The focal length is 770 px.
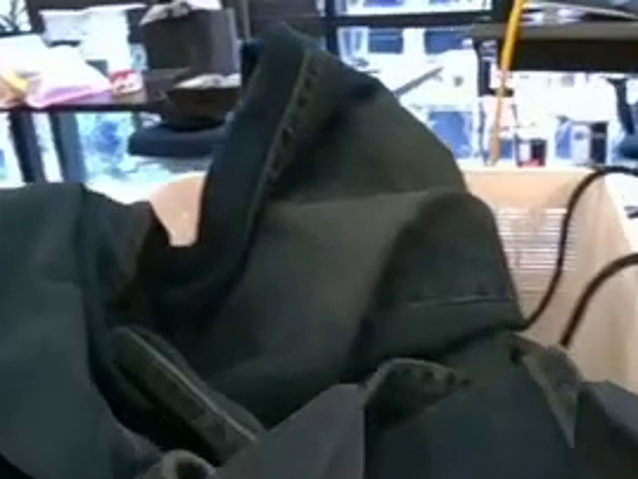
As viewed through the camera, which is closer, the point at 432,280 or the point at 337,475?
the point at 337,475

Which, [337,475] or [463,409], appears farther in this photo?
[463,409]

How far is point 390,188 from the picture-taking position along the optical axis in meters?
0.399

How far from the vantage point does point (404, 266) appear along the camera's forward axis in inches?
14.28

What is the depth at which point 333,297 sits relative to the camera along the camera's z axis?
35.8 cm

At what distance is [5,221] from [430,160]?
209 millimetres

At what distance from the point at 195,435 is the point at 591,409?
0.200 metres

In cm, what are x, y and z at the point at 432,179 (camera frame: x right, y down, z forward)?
(6.0, -3.1, 40.1)

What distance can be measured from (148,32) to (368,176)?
106.85 inches

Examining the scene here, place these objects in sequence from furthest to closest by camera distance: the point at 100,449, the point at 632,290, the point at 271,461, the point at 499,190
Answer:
the point at 499,190 → the point at 632,290 → the point at 100,449 → the point at 271,461

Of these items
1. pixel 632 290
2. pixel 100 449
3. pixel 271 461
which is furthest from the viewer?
pixel 632 290

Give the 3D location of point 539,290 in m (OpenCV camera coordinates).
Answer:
(0.152, 0.035, 0.514)

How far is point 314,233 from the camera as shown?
1.258ft

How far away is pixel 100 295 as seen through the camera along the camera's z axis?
311mm

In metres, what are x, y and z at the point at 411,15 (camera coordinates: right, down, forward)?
(0.414, -0.981, 3.426)

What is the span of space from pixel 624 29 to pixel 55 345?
0.970m

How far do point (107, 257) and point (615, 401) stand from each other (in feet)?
0.918

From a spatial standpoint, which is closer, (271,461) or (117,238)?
(271,461)

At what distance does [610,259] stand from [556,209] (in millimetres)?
99

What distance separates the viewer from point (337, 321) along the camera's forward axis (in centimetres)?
35.0

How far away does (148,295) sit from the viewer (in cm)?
38.1

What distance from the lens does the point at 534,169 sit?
50.9 cm

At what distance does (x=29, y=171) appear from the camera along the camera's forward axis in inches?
114.22
